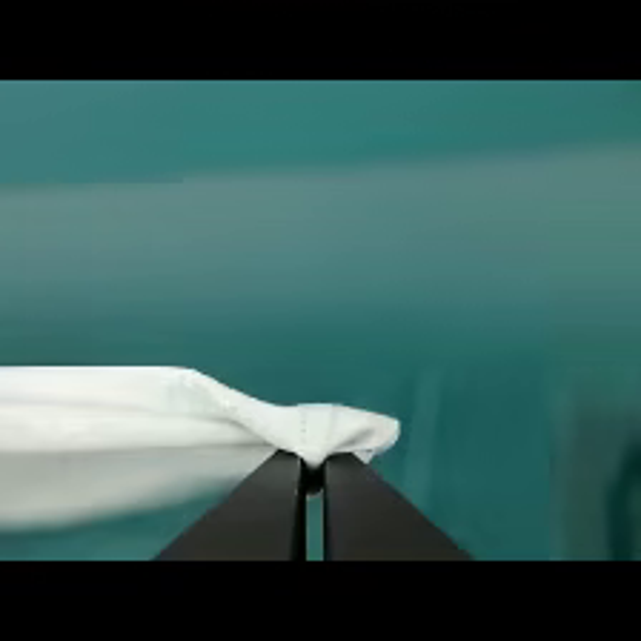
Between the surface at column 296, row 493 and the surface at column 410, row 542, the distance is 29 mm.
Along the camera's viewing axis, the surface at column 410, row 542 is 108 mm out.
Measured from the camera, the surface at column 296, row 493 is 131 mm away.
